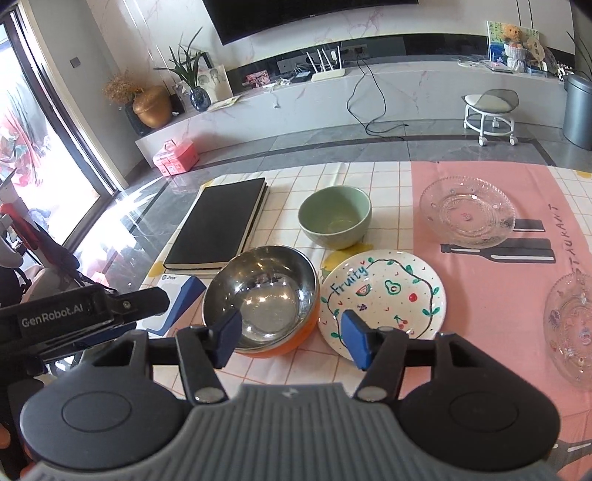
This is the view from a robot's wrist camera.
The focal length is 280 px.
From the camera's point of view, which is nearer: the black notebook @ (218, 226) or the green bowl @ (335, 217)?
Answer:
green bowl
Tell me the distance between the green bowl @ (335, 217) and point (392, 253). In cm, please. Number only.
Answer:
10
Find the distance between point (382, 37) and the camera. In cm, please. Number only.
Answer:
119
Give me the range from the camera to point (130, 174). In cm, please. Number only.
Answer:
207
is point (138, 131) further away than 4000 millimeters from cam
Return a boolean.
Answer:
false
